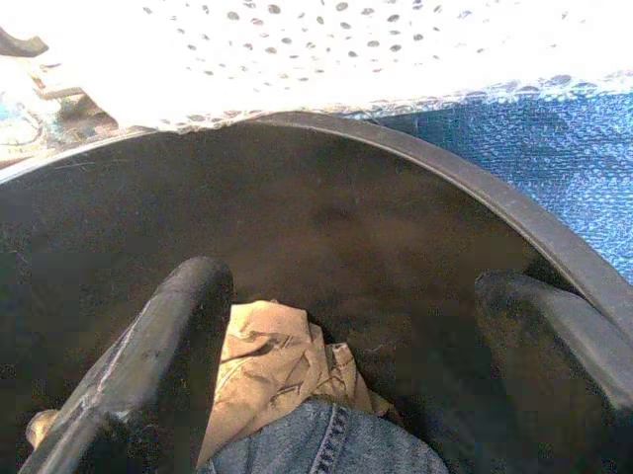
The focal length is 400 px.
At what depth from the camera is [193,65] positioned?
0.150 m

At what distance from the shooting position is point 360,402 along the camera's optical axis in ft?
0.828

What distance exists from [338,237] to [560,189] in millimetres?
103

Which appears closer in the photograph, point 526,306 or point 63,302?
point 526,306

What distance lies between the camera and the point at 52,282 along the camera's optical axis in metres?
0.223

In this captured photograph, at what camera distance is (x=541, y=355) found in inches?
3.05

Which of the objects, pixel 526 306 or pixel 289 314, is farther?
pixel 289 314

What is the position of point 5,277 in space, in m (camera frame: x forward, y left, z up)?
(0.205, 0.162, -0.022)

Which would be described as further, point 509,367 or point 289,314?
point 289,314

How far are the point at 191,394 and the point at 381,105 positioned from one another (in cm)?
12.3

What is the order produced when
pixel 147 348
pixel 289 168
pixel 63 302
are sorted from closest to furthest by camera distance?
pixel 147 348
pixel 289 168
pixel 63 302

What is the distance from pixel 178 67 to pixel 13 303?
0.160 m

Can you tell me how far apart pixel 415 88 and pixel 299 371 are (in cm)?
17.1

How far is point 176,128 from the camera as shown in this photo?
0.592 ft

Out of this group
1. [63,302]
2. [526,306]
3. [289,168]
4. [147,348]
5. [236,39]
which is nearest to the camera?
[147,348]

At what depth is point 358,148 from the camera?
153 millimetres

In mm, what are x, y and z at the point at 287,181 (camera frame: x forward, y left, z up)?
(187, 16, 25)

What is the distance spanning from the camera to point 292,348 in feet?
0.793

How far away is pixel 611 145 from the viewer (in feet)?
0.516

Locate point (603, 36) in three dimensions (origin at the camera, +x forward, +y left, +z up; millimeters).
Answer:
(117, -81, 58)

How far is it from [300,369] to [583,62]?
19.9cm

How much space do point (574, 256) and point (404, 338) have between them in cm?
14.1

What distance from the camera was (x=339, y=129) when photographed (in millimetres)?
156
